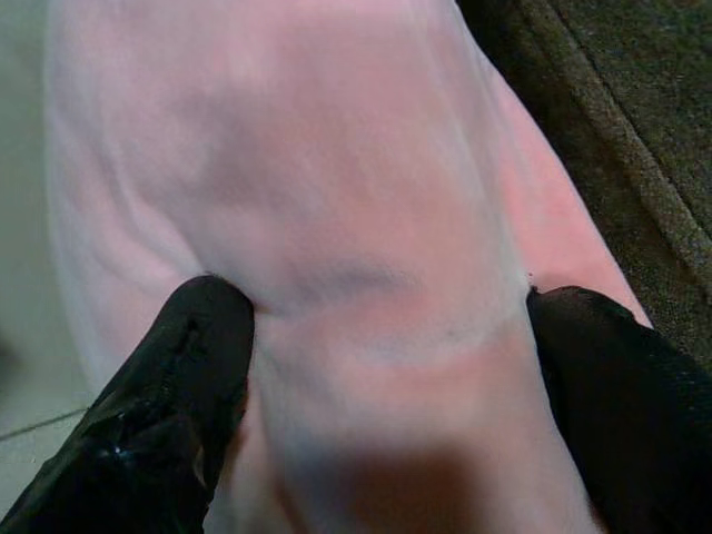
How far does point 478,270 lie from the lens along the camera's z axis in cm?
7.8

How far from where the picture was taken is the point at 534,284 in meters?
0.086

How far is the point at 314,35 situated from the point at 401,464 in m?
0.073

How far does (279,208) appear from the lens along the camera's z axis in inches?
3.08

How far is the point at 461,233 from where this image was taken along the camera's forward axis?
77mm

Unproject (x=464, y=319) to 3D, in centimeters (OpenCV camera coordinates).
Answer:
(1.9, 1.0, 7.8)

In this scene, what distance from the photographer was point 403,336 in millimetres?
75

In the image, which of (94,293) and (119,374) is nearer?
(119,374)

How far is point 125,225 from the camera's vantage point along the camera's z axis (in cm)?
10.2

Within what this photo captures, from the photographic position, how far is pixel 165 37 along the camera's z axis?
84 mm

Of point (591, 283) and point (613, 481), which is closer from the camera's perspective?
point (613, 481)

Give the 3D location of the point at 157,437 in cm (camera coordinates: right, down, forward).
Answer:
(-2.6, 2.2, 5.8)

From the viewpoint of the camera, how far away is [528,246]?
86 mm

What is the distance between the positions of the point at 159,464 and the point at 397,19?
7.7cm

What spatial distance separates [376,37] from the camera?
75mm

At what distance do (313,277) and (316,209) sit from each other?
1.2 centimetres

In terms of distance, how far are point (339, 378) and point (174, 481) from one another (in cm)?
2.9

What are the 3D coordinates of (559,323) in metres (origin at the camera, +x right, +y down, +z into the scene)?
(0.036, 0.010, 0.079)

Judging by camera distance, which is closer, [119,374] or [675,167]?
[119,374]

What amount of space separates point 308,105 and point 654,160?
9.3cm

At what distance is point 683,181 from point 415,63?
82 mm
